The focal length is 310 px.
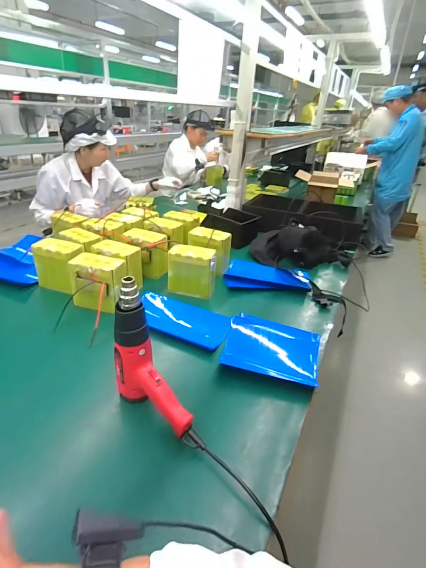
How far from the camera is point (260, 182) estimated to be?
2.463 meters

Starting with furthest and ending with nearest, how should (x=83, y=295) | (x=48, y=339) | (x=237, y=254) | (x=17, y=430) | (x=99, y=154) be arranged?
(x=99, y=154) > (x=237, y=254) > (x=83, y=295) > (x=48, y=339) > (x=17, y=430)

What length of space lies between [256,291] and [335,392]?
40.95 inches

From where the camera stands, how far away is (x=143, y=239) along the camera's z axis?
104.3 cm

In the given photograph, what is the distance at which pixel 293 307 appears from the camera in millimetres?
1016

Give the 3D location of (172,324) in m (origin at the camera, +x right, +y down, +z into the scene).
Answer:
(-0.112, 0.109, 0.868)

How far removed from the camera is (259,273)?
3.712ft

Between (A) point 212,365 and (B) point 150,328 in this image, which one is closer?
(A) point 212,365

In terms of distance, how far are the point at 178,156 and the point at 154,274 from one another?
1442mm

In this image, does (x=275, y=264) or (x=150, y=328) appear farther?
(x=275, y=264)

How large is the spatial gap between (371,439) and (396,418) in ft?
0.561

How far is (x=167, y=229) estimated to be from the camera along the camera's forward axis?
1.122 meters

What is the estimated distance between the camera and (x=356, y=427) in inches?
67.12

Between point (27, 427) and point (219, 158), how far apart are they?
203.3 centimetres

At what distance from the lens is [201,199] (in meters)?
1.937

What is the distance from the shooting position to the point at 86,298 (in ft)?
2.928

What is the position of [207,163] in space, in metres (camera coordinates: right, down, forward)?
(-0.041, -0.913, 2.295)

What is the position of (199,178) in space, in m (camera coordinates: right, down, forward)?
(-0.109, -0.835, 2.394)

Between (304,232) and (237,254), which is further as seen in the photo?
(237,254)

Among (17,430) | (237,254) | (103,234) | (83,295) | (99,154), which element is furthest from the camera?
(99,154)

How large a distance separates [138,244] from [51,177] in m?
0.814

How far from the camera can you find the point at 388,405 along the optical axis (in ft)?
5.603

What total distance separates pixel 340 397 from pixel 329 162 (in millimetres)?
1896
